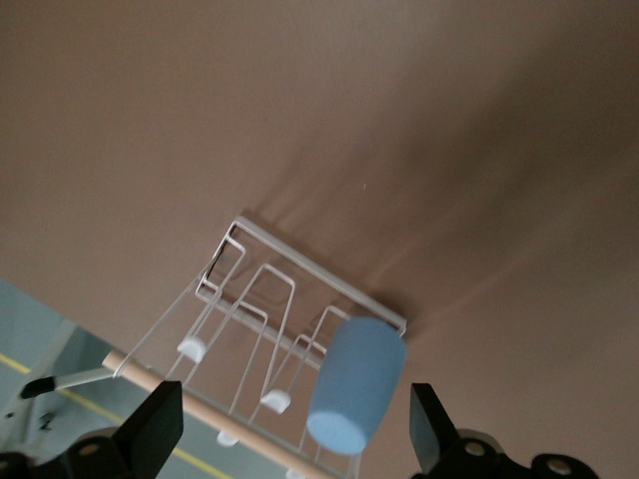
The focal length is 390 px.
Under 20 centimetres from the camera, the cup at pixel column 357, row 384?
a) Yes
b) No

b

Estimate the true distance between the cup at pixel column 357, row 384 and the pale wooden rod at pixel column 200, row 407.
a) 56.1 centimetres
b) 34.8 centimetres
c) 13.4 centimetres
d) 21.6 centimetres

c

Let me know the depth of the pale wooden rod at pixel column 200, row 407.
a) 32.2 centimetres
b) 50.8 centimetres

a

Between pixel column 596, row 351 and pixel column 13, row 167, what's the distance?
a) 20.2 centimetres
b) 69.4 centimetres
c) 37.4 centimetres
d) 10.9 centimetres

b

